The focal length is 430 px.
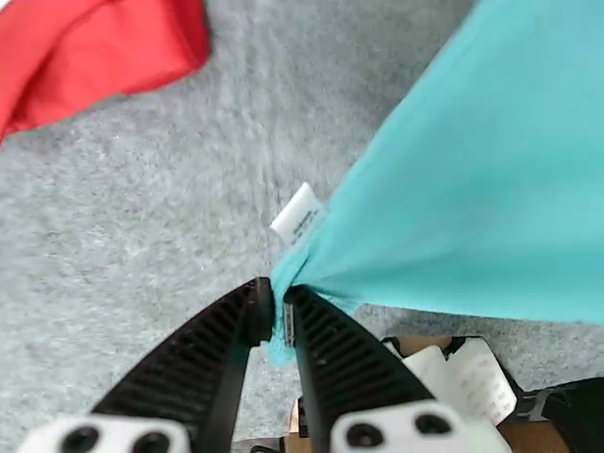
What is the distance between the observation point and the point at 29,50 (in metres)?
0.155

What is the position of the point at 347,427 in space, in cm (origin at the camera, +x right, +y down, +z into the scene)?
(1.0, 3.5, 7.3)

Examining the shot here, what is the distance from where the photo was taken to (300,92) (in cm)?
18.5

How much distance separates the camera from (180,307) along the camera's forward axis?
239mm

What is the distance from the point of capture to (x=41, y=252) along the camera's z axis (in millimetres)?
218

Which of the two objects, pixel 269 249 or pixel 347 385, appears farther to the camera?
pixel 269 249

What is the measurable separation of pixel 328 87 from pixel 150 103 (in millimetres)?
77

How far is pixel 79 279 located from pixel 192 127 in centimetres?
10.6

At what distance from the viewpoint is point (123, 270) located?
226 millimetres

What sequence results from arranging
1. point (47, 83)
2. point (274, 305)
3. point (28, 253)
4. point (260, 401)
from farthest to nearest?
point (260, 401), point (28, 253), point (47, 83), point (274, 305)

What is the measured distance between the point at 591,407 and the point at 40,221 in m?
0.337

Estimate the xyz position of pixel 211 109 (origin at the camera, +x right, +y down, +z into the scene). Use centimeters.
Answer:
(-3.4, -4.9, 18.7)

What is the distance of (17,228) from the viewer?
21.1 centimetres

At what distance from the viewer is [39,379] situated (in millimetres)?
262

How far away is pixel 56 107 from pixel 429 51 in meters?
0.155

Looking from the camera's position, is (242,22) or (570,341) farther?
(570,341)

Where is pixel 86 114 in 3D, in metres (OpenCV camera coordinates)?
(-0.088, -0.046, 0.186)

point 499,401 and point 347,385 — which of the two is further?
point 499,401

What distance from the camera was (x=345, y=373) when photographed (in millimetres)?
92

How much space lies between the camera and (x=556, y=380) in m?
0.276

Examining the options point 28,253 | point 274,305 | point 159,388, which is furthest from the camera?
point 28,253

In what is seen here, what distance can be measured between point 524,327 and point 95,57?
0.260 meters
